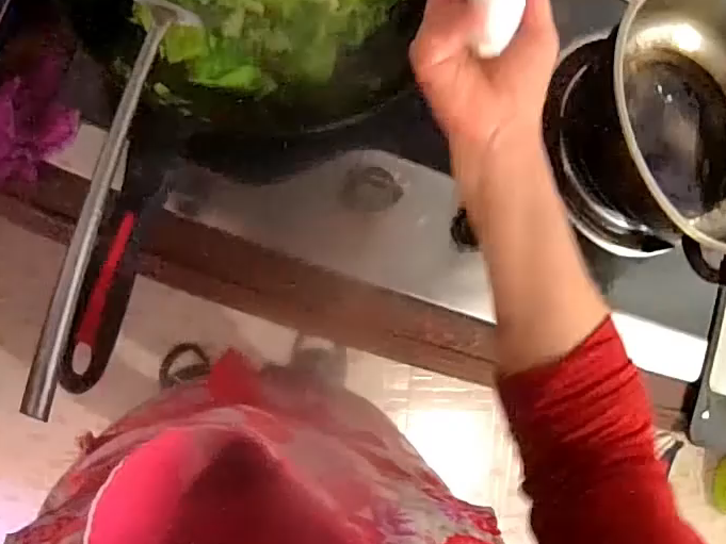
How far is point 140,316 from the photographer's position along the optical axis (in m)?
1.398

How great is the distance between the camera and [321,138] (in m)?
0.556

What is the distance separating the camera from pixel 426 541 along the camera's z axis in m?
0.257

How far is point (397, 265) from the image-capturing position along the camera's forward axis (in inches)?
23.78

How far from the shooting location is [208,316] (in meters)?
1.467

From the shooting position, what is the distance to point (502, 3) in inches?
12.44

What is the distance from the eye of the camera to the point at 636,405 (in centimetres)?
36.1

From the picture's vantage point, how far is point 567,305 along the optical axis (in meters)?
0.376

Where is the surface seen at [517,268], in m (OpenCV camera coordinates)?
(0.089, 0.000, 0.371)

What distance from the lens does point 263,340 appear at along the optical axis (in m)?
1.460
